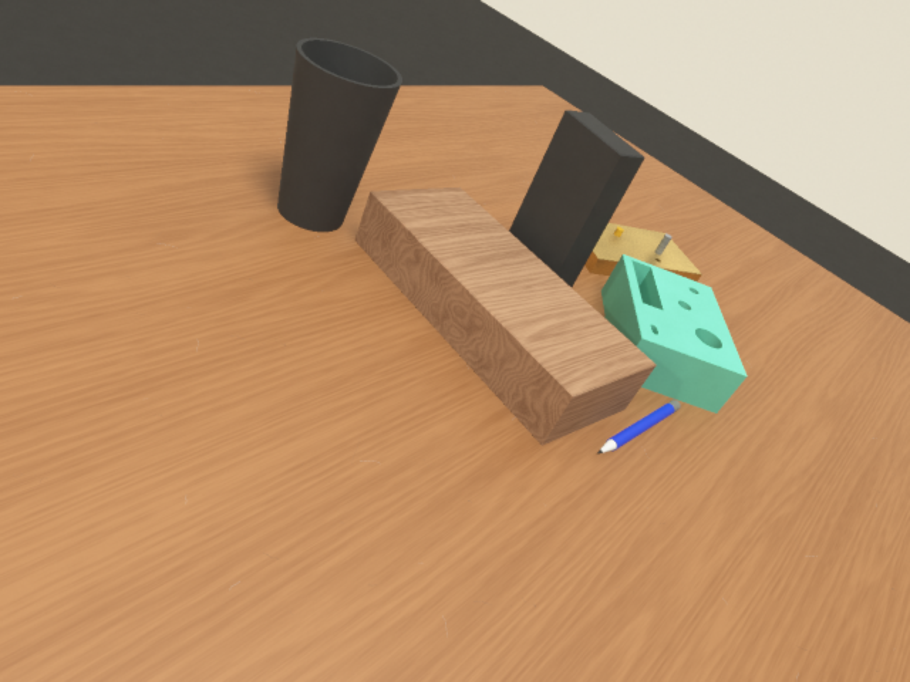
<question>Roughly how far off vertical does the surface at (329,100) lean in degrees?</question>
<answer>5</answer>
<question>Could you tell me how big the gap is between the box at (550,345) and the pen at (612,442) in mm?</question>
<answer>12</answer>
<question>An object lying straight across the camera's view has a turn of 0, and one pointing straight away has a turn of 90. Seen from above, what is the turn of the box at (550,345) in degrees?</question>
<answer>51</answer>
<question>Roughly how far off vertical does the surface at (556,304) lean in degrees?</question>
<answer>90</answer>
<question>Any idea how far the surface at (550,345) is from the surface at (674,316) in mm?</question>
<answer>139</answer>
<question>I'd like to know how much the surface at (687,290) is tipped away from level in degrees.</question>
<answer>2</answer>
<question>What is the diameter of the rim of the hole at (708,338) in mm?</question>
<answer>21</answer>
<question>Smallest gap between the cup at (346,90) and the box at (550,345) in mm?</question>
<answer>12</answer>
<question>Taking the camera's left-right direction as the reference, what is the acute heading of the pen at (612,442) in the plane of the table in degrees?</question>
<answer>43</answer>
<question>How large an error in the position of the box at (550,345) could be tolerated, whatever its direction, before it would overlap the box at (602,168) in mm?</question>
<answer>11</answer>
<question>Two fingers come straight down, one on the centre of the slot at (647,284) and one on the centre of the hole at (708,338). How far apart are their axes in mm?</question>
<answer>62</answer>
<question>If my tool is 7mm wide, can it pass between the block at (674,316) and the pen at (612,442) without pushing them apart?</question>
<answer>Yes</answer>
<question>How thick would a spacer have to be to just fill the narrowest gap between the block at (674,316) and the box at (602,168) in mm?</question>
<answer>39</answer>
